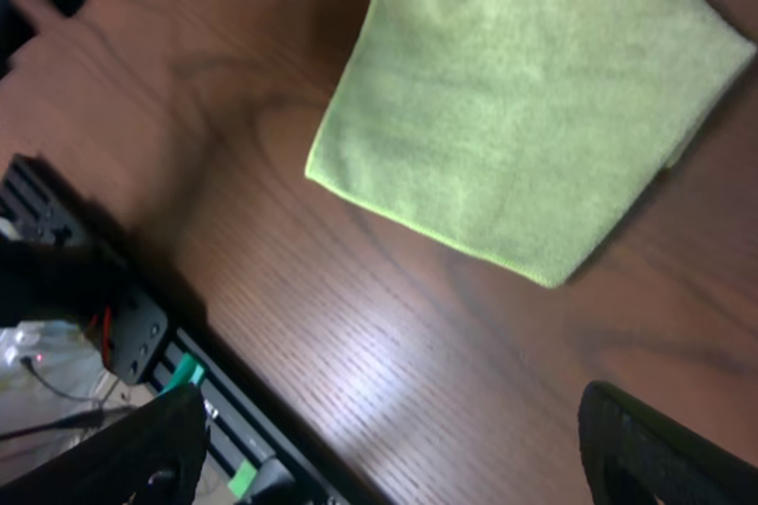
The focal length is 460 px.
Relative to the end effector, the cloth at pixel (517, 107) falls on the right.
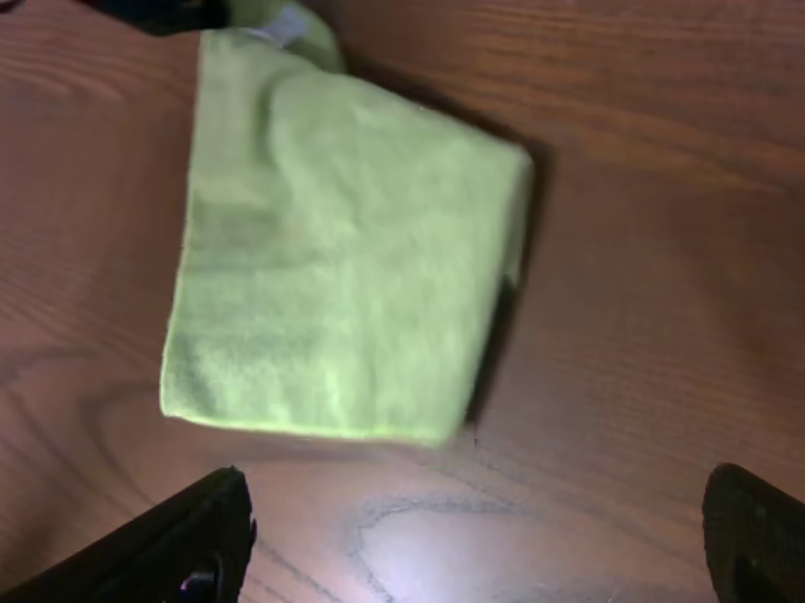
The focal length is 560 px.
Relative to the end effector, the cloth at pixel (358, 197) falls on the left.
